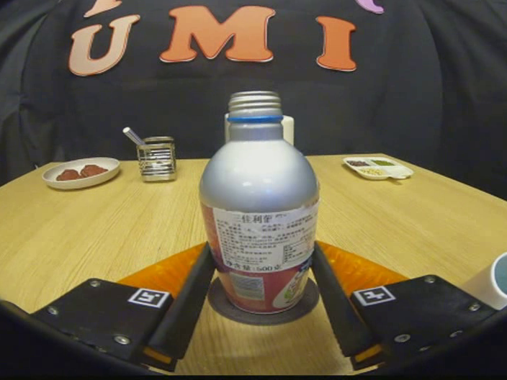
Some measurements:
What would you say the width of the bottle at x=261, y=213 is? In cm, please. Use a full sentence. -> The width of the bottle at x=261, y=213 is 5.7 cm.
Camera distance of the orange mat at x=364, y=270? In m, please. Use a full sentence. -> Measured from the camera, the orange mat at x=364, y=270 is 0.096 m away.
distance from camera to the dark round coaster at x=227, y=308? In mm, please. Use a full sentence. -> Seen from the camera, the dark round coaster at x=227, y=308 lies at a depth of 137 mm.
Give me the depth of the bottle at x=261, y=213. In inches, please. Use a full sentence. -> The camera is separated from the bottle at x=261, y=213 by 3.9 in.
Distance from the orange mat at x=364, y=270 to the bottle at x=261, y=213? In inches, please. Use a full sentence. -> The orange mat at x=364, y=270 lies at a distance from the bottle at x=261, y=213 of about 2.5 in.
